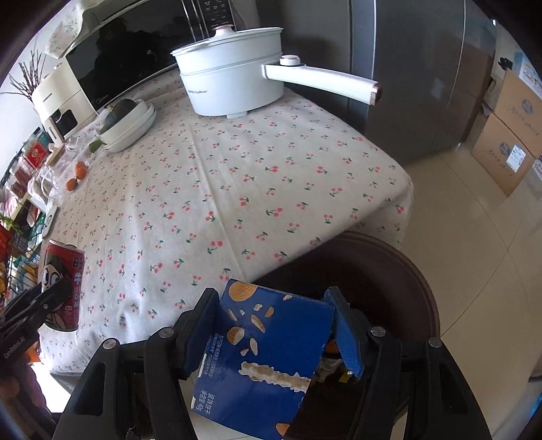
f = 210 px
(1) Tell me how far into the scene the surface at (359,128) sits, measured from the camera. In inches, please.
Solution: Roughly 16.8 in.
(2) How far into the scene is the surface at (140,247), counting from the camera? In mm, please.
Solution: Roughly 237 mm.
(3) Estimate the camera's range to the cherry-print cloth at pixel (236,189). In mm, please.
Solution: Roughly 261 mm.
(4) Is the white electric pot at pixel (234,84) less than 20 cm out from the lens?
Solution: No.
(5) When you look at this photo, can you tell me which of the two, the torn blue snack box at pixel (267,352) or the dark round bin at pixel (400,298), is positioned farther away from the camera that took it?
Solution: The dark round bin.
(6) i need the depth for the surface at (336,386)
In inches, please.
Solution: Roughly 12.6 in.
